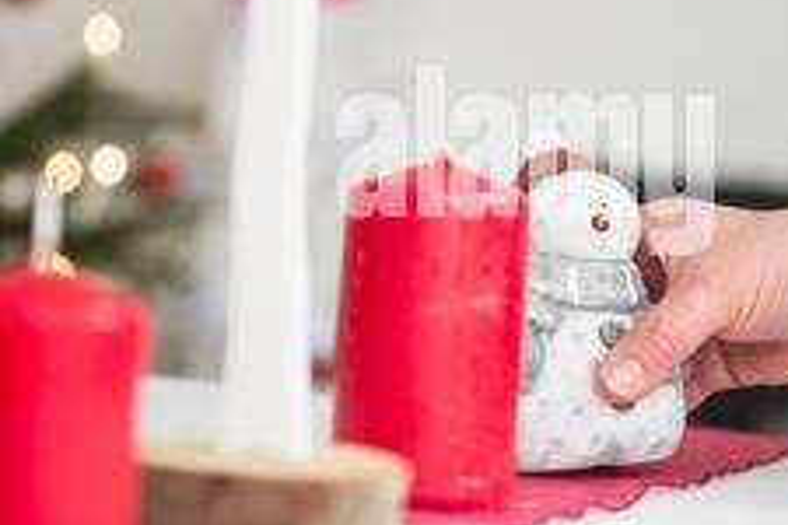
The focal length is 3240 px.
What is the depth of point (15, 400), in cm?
97.5
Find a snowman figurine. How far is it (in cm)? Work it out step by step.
Position in the image: (586, 330)
Edges: (576, 169), (593, 463)
Size in the image = sqrt((593 - 576)^2 + (463 - 169)^2) = 294 px
Physical size: about 11.8 cm
Depth = focal length * physical size / size in the image = 3240 * 11.8 / 294 = 130.0 cm
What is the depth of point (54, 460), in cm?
97.5
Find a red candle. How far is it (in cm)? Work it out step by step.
Position in the image: (436, 330)
Edges: (429, 166), (443, 505)
Size in the image = sqrt((443 - 429)^2 + (505 - 166)^2) = 339 px
Physical size: about 12.5 cm
Depth = focal length * physical size / size in the image = 3240 * 12.5 / 339 = 119.5 cm
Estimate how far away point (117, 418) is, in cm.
98.3
